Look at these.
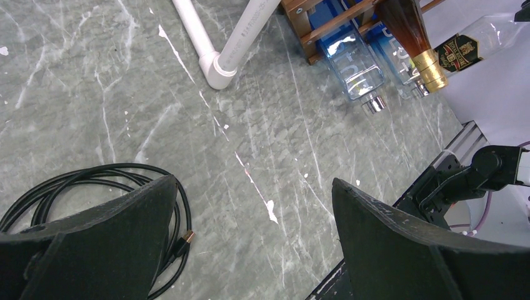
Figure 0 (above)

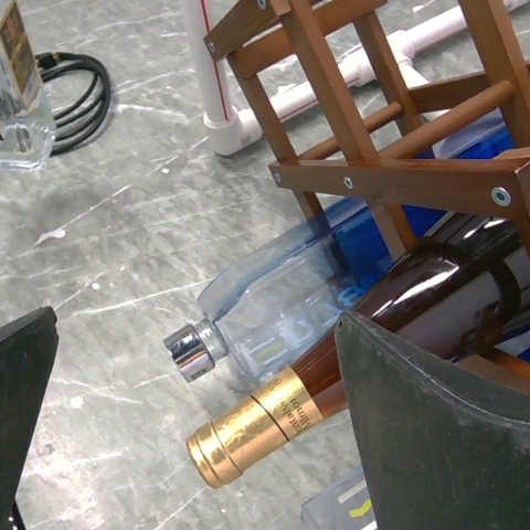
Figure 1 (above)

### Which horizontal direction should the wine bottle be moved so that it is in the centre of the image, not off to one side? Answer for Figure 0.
left

